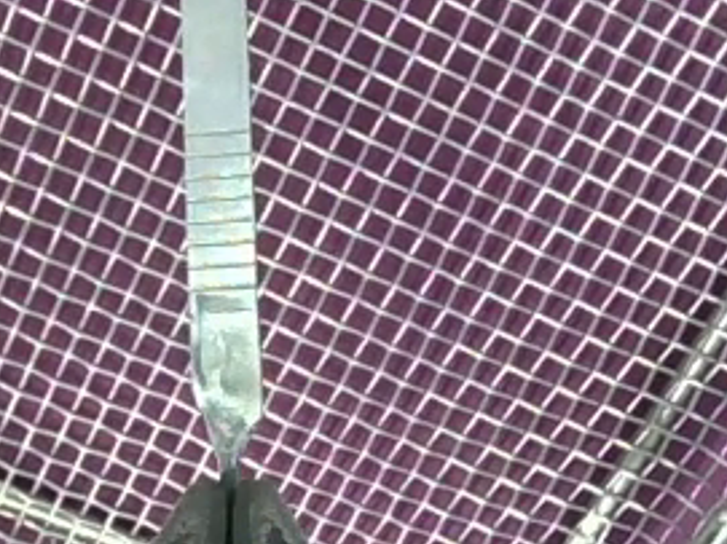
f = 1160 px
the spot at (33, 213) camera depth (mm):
195
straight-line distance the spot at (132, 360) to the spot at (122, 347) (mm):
3
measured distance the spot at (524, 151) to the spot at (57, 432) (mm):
98
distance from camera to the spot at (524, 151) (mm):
203
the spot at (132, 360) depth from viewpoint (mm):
207
